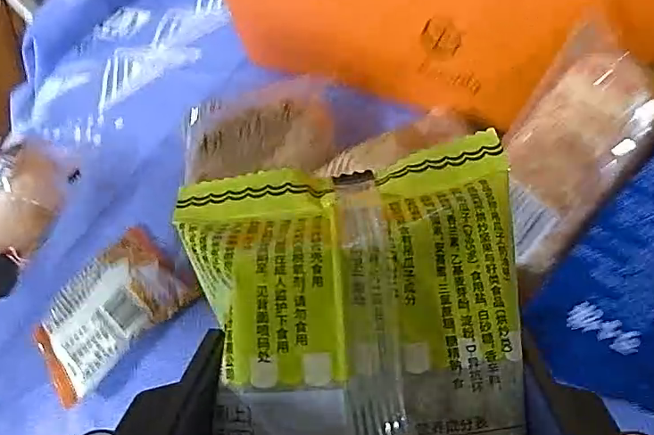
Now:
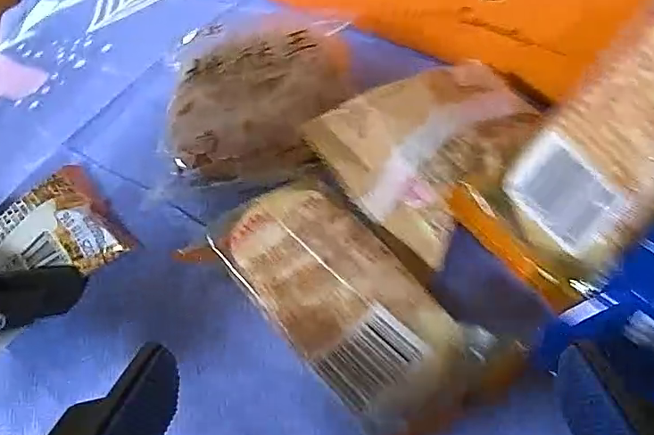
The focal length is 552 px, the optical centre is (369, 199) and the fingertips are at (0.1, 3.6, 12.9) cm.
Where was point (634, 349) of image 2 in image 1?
[576, 334]
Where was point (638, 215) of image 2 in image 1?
[570, 226]
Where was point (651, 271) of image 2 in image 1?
[584, 270]
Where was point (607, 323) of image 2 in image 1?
[552, 316]
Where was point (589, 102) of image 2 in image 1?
[523, 140]
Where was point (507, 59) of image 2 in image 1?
[464, 100]
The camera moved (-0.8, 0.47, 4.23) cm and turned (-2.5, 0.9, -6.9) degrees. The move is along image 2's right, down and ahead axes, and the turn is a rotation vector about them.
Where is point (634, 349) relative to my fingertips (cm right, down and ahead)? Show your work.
Match in image 1: (576, 334)
Lens distortion: too large to triangulate
Depth ≈ 12.8 cm
Right of the camera ≈ 6.9 cm
Down from the camera ≈ 3.9 cm
From the fingertips = (right, down, depth) − fingertips = (6.9, 3.9, 12.8) − (0.1, 3.6, 12.9) = (6.8, 0.3, -0.1) cm
Between the fingers? no
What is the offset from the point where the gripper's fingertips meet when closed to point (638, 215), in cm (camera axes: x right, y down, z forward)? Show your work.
Match in image 1: (570, 226)
Lens distortion: too large to triangulate
Depth ≈ 13.2 cm
Right of the camera ≈ 7.0 cm
Down from the camera ≈ 0.4 cm
From the fingertips = (right, down, depth) − fingertips = (7.0, 0.4, 13.2) − (0.1, 3.6, 12.9) = (6.9, -3.2, 0.3) cm
Between the fingers? no
